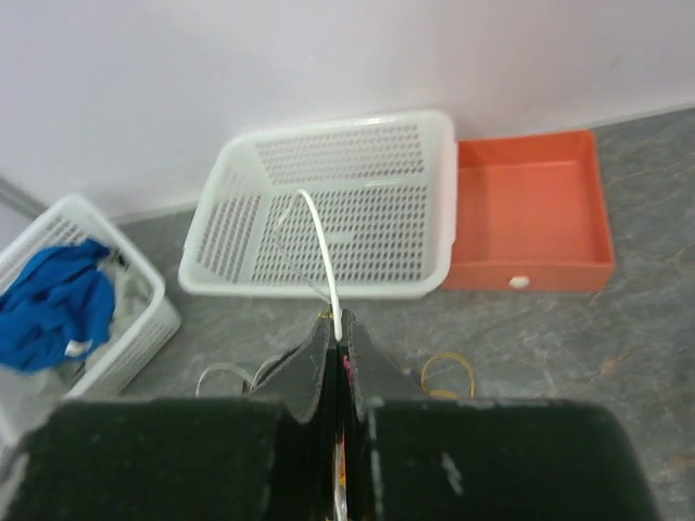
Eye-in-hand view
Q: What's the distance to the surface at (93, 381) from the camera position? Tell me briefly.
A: Somewhere near 52.4 cm.
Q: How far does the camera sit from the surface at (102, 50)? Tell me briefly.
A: Looks like 53.0 cm.
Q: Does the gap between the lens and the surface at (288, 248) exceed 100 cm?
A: no
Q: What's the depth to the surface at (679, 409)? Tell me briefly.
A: The surface at (679, 409) sits about 41.4 cm away.
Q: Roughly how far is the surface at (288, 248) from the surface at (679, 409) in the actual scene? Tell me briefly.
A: Around 50.3 cm, point to point.
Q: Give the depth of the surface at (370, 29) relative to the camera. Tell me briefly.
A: I'd estimate 50.2 cm.
